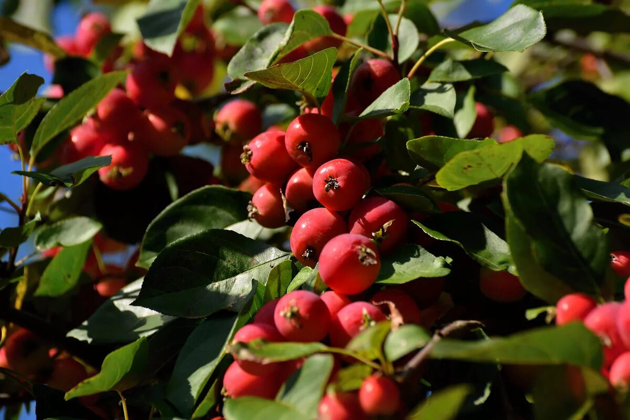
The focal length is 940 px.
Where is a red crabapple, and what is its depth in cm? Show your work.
Location: (607, 330)
Endpoints: (601, 305), (611, 363)
Size in the image = sqrt((611 - 601)^2 + (363 - 305)^2) = 59 px
Real size: about 1.8 cm
Depth = focal length * real size / size in the image = 940 * 1.8 / 59 = 28.7 cm
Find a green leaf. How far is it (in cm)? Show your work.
Location: (529, 347)
Endpoints: (431, 351), (601, 345)
Size in the image = sqrt((601 - 431)^2 + (351 - 345)^2) = 170 px
Real size: about 4.7 cm
Depth = focal length * real size / size in the image = 940 * 4.7 / 170 = 26.0 cm
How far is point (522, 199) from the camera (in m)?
0.303
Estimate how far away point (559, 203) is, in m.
0.305
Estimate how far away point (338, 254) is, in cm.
31.5
